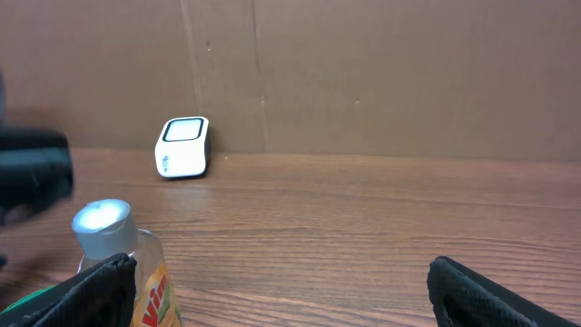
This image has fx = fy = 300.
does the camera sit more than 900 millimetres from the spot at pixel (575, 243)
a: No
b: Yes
a
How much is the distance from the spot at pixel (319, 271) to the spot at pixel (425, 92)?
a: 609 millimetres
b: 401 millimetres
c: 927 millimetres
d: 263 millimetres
b
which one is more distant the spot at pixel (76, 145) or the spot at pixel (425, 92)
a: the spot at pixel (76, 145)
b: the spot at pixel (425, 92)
a
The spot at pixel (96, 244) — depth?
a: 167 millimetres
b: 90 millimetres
a
